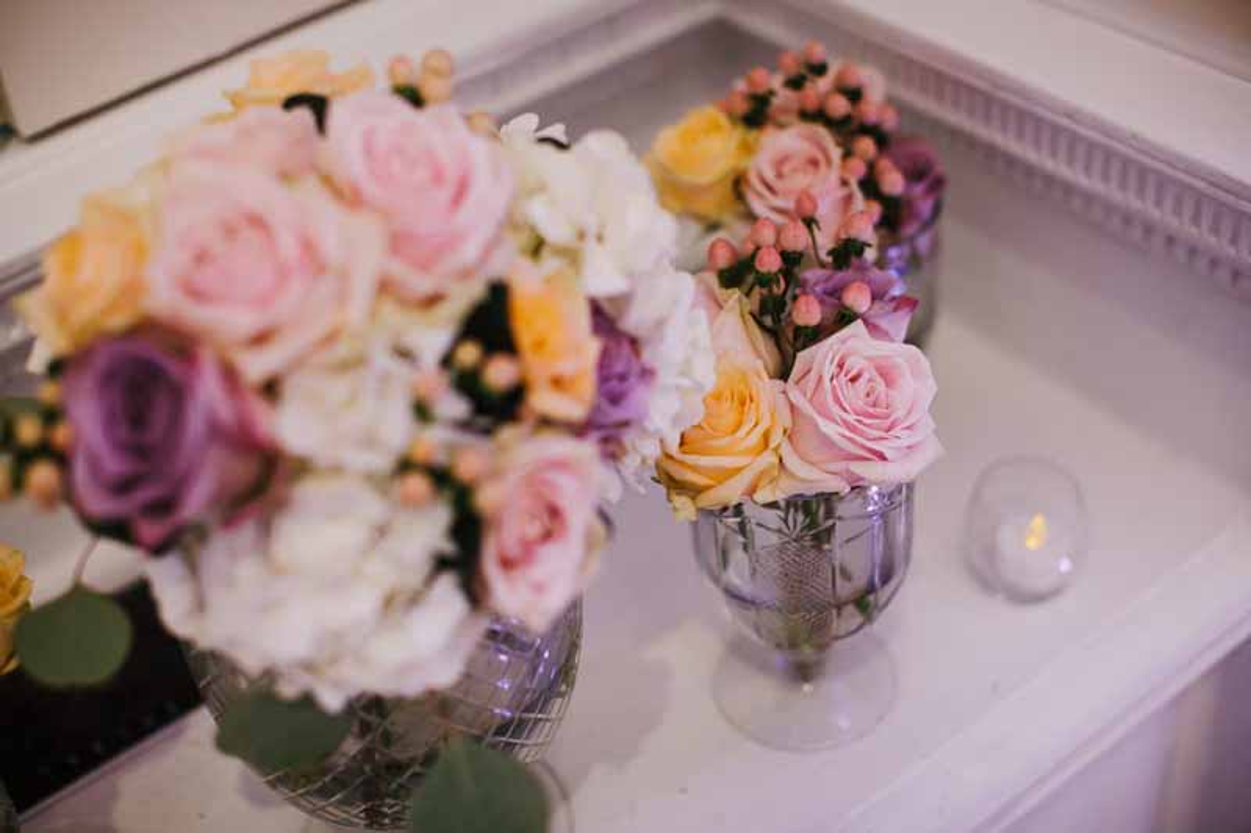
Q1. What's the camera depth reading for the mercury glass vase at column 424, row 724? In m, please. Leave out the unit.
A1. 0.62

Q2. How far back from the lens is the glass tealight holder at column 1026, row 529? In m, please. Leave out the unit.
A2. 0.78

Q3. What distance separates the glass tealight holder at column 1026, row 529 from the glass vase foot at column 806, row 693? In m, please. Leave out the unit.
A3. 0.12

Q4. Compute the depth of the glass vase foot at column 806, row 693 in camera coordinates. In m, please. Leave out the unit.
A4. 0.76

Q5. Need the camera-distance difference: the spot at column 964, row 233 minus the spot at column 474, row 685. In m, please. Leave out the unit.
A5. 0.28

Q6. What is the distance between the camera and the pale pink rose at column 260, row 264? In m, please. Leave out the unit.
A6. 0.50

Q7. Please tell me the depth of the white hydrangea at column 326, row 596 as seen from the camera. In m, please. Leave out the unit.
A7. 0.52

